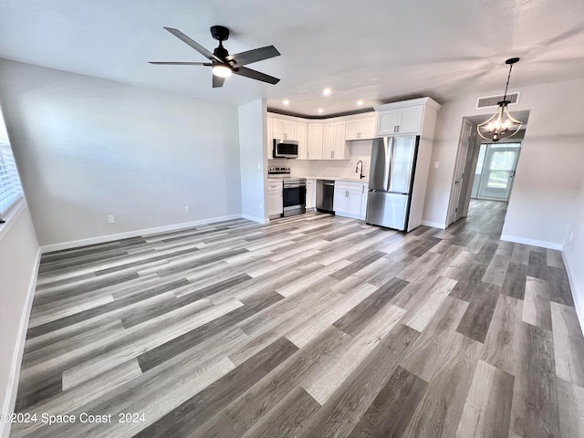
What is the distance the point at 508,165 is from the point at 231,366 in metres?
11.0

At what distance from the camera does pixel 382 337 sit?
6.01ft

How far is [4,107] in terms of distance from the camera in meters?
2.91

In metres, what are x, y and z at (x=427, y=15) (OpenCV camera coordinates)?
(1.14, -1.71, 1.90)

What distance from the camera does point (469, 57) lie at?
264 centimetres

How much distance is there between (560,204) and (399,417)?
4.58 m

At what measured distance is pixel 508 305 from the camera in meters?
2.26

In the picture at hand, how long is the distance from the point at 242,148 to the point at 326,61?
2888 millimetres

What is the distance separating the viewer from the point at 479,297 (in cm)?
239

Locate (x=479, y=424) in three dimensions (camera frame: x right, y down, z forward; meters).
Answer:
(1.01, 1.11, 1.23)

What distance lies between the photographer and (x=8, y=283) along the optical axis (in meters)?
1.67

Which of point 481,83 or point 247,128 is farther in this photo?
point 247,128

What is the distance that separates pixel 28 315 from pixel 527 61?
5.88 metres

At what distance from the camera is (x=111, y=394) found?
1.36 meters

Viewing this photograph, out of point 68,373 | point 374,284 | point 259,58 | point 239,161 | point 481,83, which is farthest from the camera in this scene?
point 239,161

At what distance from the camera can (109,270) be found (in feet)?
9.43

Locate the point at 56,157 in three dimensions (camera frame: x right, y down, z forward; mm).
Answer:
(-3417, -892, 3293)

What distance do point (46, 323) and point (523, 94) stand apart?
6.76 metres

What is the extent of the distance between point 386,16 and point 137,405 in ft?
10.9

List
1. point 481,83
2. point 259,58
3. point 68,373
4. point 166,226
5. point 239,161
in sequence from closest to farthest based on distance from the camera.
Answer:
point 68,373
point 259,58
point 481,83
point 166,226
point 239,161

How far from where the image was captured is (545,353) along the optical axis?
5.56 feet

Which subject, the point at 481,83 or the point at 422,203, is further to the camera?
the point at 422,203

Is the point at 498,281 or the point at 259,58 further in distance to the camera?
the point at 498,281
